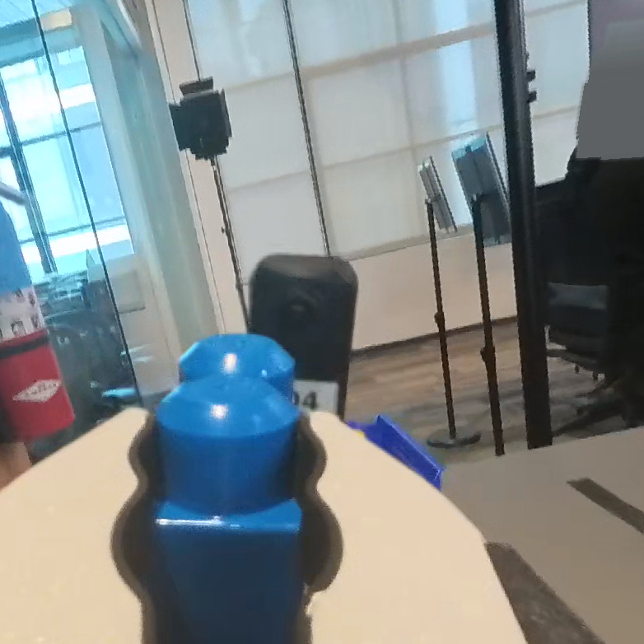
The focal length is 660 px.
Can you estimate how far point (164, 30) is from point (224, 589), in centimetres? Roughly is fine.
550 centimetres

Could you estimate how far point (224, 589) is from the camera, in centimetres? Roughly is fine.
12 centimetres

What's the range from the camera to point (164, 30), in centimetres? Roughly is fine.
511 centimetres

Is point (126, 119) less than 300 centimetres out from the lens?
no

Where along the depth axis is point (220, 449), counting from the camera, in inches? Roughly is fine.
5 inches

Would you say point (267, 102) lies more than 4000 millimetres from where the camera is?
yes

